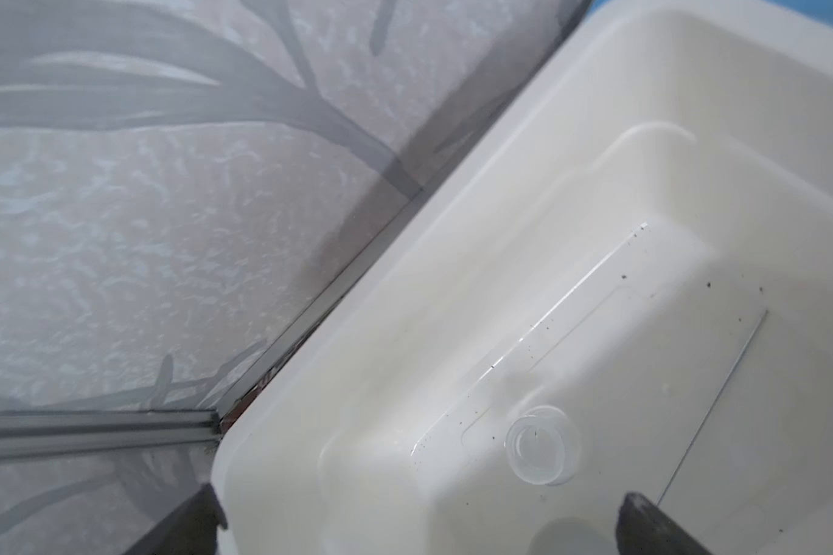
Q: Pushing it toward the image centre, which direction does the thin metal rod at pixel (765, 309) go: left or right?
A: left
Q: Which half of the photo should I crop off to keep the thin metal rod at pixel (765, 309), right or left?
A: left
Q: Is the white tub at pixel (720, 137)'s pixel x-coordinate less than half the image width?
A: no
